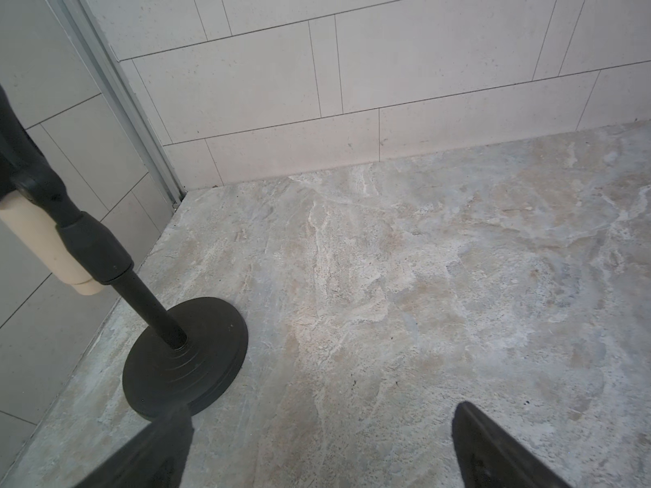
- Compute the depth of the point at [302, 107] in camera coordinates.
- 18.2 in.
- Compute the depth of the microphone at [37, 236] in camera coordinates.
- 6.1 in.
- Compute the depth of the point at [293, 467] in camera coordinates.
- 7.0 in.
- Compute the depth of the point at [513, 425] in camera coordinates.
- 6.9 in.
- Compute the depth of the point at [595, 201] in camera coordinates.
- 12.1 in.
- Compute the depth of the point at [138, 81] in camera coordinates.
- 17.4 in.
